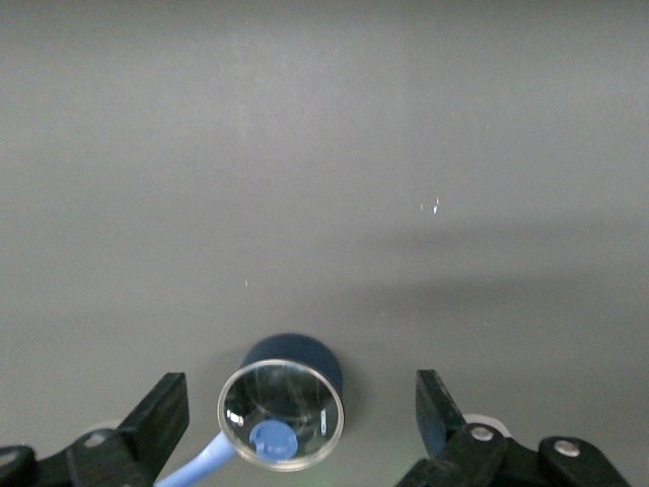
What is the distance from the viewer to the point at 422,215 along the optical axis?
0.528 m

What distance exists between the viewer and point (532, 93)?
47.9cm

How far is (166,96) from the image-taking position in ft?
1.673

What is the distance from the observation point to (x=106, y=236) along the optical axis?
567 millimetres

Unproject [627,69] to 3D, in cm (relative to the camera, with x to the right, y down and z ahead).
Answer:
(35.7, -21.3, 46.5)

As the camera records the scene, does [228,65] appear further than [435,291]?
No

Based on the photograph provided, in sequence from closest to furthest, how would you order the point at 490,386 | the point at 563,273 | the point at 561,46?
1. the point at 561,46
2. the point at 563,273
3. the point at 490,386

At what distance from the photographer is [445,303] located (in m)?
0.559

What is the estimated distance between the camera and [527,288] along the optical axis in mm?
545

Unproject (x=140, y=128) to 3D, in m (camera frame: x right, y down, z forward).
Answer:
(-0.251, -0.160, 0.523)

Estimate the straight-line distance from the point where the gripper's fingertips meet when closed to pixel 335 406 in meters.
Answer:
0.393

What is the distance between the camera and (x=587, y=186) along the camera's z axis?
1.652 feet

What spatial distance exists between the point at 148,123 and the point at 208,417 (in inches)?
18.10

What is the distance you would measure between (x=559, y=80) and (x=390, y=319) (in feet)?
1.226

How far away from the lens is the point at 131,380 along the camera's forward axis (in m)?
0.629

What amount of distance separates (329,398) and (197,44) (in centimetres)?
49.2

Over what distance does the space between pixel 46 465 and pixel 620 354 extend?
0.682 metres

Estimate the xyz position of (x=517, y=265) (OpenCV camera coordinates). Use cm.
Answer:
(26.1, 2.4, 53.8)

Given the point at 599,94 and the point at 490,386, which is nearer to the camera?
the point at 599,94

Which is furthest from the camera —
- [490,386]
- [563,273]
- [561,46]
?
[490,386]

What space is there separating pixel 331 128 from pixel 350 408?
421mm

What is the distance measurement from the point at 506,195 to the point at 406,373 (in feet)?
0.968

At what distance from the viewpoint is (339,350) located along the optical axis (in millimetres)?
590

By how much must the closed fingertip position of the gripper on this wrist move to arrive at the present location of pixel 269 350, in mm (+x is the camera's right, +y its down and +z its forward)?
(-71, 80, 380)

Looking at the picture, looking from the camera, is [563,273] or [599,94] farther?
[563,273]

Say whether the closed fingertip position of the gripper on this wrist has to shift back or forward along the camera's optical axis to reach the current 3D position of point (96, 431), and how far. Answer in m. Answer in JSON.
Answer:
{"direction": "back", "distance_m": 0.054}

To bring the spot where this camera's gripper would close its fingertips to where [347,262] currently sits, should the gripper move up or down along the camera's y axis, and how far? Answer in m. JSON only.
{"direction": "up", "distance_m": 0.042}
